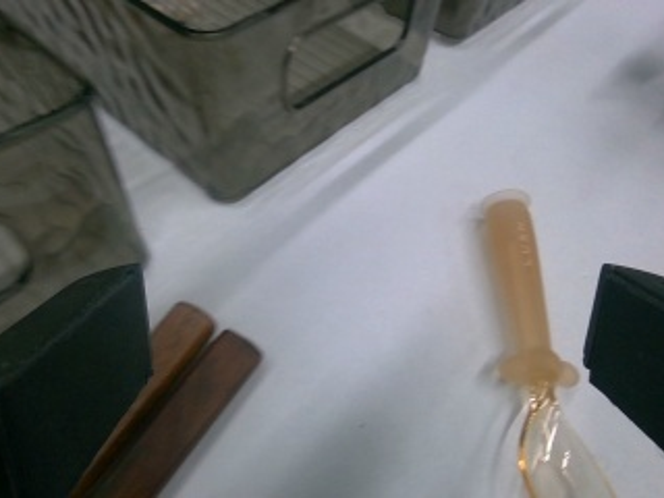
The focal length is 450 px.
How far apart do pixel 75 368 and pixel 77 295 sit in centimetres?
1.4

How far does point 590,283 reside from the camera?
190 mm

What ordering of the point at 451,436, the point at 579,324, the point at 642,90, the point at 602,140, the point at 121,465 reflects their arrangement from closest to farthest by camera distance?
the point at 121,465 → the point at 451,436 → the point at 579,324 → the point at 602,140 → the point at 642,90

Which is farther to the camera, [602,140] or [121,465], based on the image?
[602,140]

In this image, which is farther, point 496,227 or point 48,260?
point 496,227

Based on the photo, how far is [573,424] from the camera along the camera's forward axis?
0.507ft

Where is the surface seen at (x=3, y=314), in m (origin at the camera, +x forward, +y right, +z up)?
(0.129, -0.096, -0.019)

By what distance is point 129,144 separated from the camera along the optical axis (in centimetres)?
20.9

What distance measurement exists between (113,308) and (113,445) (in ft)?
0.24

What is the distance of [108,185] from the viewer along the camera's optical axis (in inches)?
5.19

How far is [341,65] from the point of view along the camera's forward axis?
0.26 metres

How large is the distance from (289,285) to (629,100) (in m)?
0.24

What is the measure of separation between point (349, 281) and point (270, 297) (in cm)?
3.2

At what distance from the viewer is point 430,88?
25.9cm

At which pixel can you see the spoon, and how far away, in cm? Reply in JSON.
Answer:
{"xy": [519, 291], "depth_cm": 17.0}

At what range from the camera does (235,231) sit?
0.614 ft

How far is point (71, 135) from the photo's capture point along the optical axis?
0.11 metres

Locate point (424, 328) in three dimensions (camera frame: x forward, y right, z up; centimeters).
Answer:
(17.0, 3.5, -3.0)
